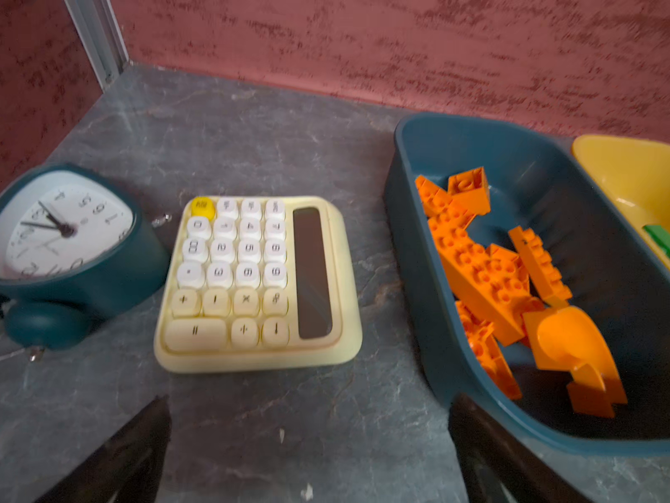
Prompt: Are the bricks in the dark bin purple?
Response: No, the bricks in the dark bin are orange.

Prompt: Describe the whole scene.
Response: A clock, a calculator and two bins sit on a grey, marble-look surface with reddish walls behind. The dark blue bin holds several toy bricks, and a yellow bin is partly visible at the right edge. Dark gripper fingers show at the bottom of the view.

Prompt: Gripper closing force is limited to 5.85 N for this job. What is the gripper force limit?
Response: 5.85 N

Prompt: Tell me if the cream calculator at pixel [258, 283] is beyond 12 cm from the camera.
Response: Yes

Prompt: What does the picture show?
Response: It shows a robot gripper's view of a tabletop with a clock, a calculator and bins of toy bricks.

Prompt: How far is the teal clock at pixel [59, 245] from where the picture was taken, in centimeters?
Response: I'd say 14.5 cm.

